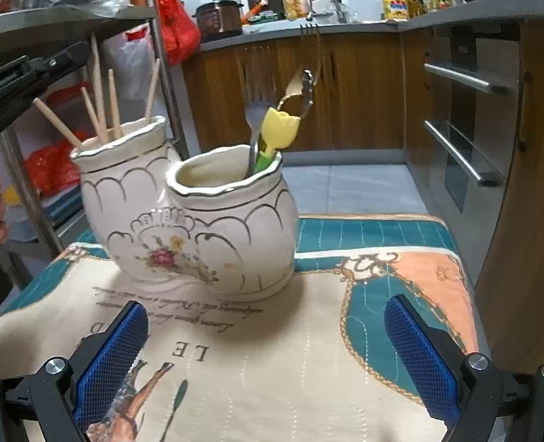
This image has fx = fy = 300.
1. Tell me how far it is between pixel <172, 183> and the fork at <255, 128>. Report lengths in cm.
7.4
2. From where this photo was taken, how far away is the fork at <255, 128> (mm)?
212
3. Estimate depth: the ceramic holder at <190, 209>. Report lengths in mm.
180
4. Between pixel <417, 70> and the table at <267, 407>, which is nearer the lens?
table at <267, 407>
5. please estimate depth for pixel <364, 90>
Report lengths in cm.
137.0
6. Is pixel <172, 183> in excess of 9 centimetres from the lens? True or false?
True.
